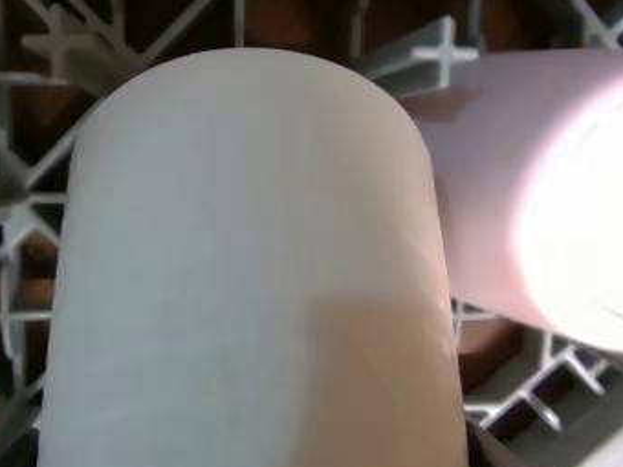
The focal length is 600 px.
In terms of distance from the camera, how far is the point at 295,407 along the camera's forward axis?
0.221 feet

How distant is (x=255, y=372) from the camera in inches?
2.68

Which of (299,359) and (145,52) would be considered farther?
(145,52)

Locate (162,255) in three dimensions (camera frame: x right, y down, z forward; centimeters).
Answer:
(-1.9, 0.3, 7.4)

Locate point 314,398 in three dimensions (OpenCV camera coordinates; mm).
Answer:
(0, 19, 68)

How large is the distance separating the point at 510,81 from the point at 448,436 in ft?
0.250

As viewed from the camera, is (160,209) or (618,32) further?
(618,32)

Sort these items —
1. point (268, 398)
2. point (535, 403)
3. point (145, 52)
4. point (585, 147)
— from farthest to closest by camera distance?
1. point (535, 403)
2. point (145, 52)
3. point (585, 147)
4. point (268, 398)

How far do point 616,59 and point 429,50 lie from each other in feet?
0.106

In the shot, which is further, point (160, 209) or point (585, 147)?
point (585, 147)

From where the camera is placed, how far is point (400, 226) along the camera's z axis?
0.086 metres

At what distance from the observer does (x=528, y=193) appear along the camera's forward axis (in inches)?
4.21

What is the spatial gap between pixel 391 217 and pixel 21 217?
144mm

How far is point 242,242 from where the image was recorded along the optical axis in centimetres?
7.4

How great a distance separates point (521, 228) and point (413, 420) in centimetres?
4.7

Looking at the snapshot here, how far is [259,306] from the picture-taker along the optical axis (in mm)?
71

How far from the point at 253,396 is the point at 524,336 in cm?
18.7

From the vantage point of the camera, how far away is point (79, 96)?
0.617ft

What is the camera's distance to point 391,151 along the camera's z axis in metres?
0.092

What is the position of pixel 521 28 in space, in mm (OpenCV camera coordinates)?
(71, -70, 218)

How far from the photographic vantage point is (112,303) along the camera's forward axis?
0.243 feet

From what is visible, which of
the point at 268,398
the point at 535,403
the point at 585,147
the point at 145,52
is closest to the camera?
the point at 268,398

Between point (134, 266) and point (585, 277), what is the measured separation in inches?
3.14
